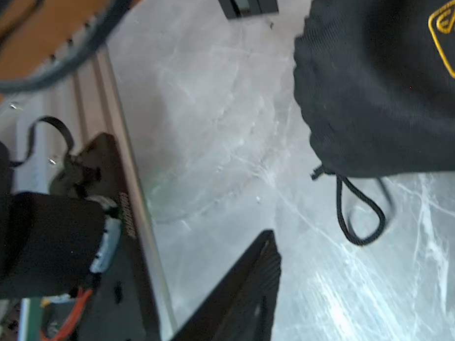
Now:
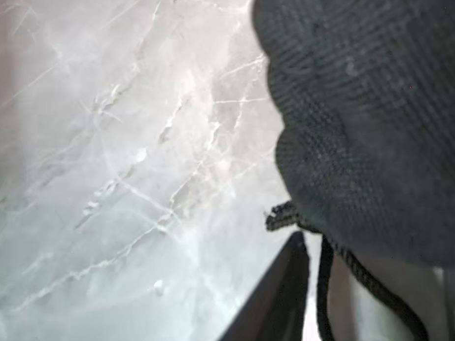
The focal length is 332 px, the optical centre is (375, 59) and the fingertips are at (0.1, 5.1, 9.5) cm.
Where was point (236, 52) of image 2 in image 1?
[284, 84]
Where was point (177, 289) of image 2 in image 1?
[267, 199]
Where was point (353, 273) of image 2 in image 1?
[348, 187]
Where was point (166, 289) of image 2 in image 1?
[262, 200]
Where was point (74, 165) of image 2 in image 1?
[208, 151]
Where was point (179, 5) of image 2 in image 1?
[250, 59]
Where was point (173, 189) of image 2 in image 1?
[259, 156]
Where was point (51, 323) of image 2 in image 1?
[210, 222]
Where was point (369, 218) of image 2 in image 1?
[346, 157]
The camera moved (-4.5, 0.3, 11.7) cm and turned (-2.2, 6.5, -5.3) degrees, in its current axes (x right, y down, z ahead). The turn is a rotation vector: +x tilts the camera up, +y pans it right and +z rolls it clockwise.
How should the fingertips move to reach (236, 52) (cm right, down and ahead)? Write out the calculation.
Same point in image 1: (284, 84)
Lens distortion: small
Corrected for the turn = (284, 84) rotated by (2.2, -6.5, 5.3) degrees = (241, 61)
Parallax in y = 61 − 52 = 9 px, too small to triangulate
Depth by eye ≈ 15.5 cm
Right of the camera = (x − centre x) × depth / focal length = (236 − 375) × 15.5 / 332 = -6.5 cm
Down from the camera = (y − centre y) × depth / focal length = (52 − 59) × 15.5 / 332 = -0.3 cm
From the fingertips = (right, down, depth) − fingertips = (-6.5, -0.3, 15.5) − (0.1, 5.1, 9.5) = (-6.6, -5.4, 6.0) cm
Between the fingers? no
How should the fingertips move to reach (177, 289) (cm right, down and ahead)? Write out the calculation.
Same point in image 1: (267, 199)
Lens distortion: small
Corrected for the turn = (267, 199) rotated by (2.2, -6.5, 5.3) degrees = (213, 178)
Parallax in y = 178 − 289 = -111 px
Pixels from centre = 178 − 59 = 119 px
Depth = (focal length × move down − pixels from centre × move ahead) / parallax = (332 × 0.3 − 119 × 11.7) / (-111) = (99.6 − 1392.3) / (-111) = -1292.7 / (-111) = 11.6 cm
Right of the camera ≈ -6.9 cm
Down from the camera ≈ 7.5 cm
From the fingertips = (right, down, depth) − fingertips = (-6.9, 7.5, 11.6) − (0.1, 5.1, 9.5) = (-7.0, 2.4, 2.1) cm
Between the fingers? no
